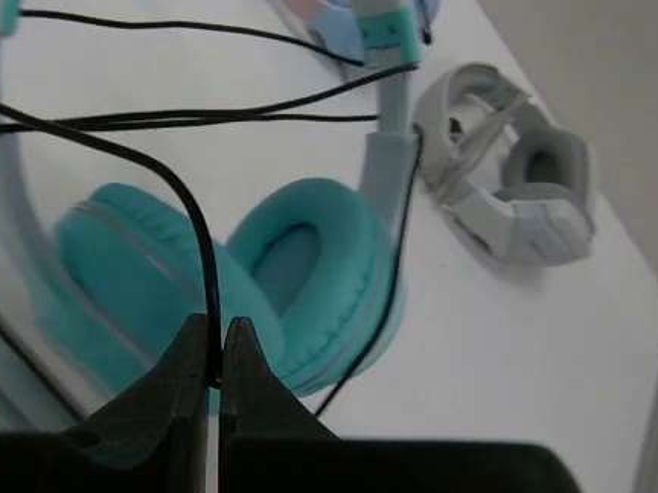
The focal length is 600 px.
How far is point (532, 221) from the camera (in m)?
0.55
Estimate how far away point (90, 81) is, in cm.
41.7
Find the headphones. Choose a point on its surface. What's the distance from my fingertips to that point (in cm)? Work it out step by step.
Where the fingertips would meet: at (219, 328), depth ≈ 14.9 cm
Headphones: at (536, 221), depth ≈ 54.7 cm
Forward = object depth - fingertip depth = 54.7 - 14.9 = 39.8 cm
Right of the fingertips ≈ 27.6 cm
Down from the fingertips ≈ -4.7 cm
Total distance = √(forward² + right² + down²) = √(39.8² + 27.6² + (-4.7)²) = 48.7 cm
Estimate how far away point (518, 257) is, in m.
0.59
